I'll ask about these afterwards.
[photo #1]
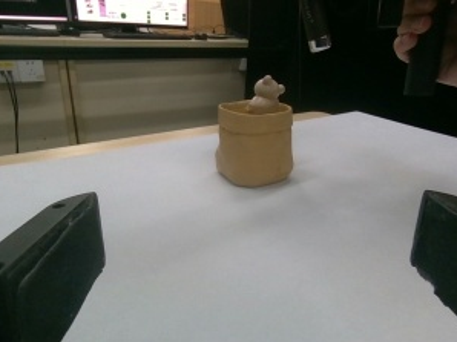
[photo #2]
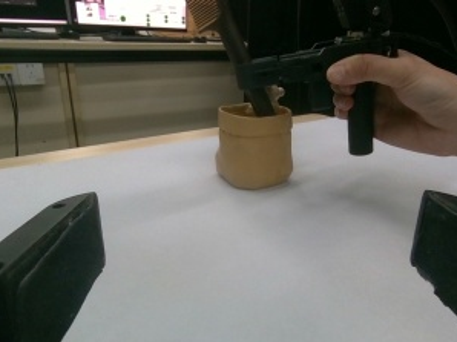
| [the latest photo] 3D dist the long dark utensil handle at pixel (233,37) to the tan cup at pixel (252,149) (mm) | 105 |
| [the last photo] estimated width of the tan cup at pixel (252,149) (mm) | 74 |
